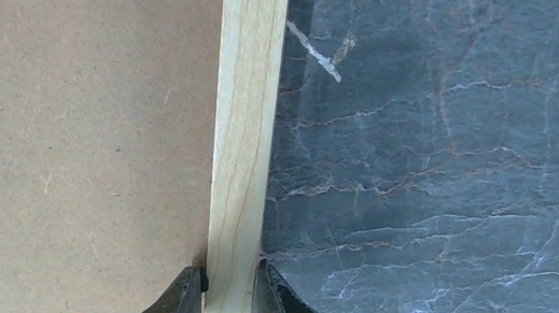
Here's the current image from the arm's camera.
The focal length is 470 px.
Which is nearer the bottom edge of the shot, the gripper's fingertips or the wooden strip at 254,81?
the gripper's fingertips

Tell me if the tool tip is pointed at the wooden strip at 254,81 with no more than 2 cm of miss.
nope

